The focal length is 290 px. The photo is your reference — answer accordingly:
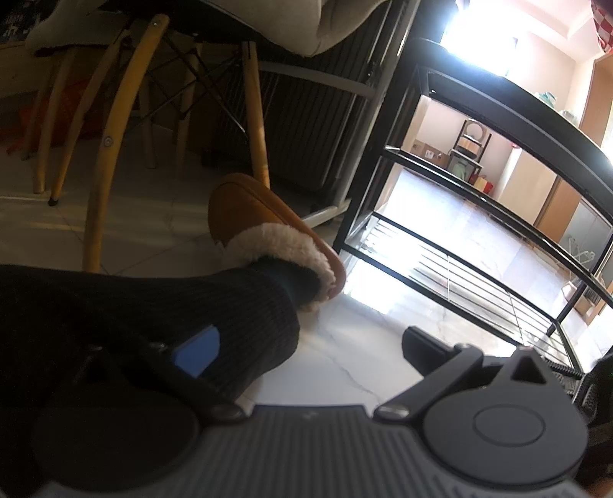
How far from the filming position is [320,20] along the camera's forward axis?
13.40 inches

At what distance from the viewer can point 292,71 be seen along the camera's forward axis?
2.020ft

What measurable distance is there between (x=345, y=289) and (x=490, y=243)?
135.5cm

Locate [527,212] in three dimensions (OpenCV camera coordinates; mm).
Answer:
(2135, -499, 2121)

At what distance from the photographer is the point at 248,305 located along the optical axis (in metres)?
0.247

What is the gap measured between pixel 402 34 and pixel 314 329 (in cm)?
66.4

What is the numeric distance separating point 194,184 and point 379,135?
53.9 cm

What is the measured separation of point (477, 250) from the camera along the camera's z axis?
1.169m

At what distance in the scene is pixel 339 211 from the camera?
0.712m

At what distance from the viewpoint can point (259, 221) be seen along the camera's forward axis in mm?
406

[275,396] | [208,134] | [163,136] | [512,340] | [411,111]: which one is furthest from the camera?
[163,136]

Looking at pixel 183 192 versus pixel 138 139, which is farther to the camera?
pixel 138 139

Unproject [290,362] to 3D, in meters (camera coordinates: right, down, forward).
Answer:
(-0.023, 0.134, 0.364)

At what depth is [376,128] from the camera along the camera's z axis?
0.468 metres

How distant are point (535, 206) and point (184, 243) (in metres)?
2.950

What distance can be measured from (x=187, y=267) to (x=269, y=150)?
436 mm

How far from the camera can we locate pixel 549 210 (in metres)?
1.920

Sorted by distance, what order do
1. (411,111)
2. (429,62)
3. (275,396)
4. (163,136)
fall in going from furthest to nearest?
1. (163,136)
2. (411,111)
3. (429,62)
4. (275,396)

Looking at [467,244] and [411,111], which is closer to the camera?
[411,111]

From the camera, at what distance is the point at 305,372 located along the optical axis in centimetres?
35.8

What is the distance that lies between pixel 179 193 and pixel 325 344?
0.544 m

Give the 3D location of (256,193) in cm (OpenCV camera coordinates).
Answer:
(-8.2, -11.0, 43.5)
